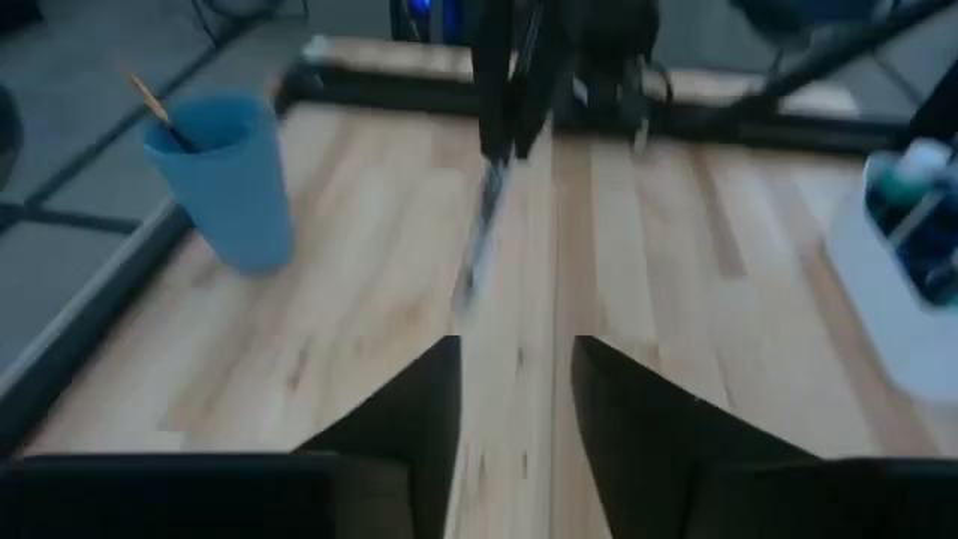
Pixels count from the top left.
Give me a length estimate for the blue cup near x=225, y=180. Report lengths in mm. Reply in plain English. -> Judging from the image, the blue cup near x=225, y=180 is about 127 millimetres long.
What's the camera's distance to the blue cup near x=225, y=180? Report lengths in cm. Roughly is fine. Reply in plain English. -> In camera coordinates, the blue cup near x=225, y=180 has a depth of 32 centimetres.
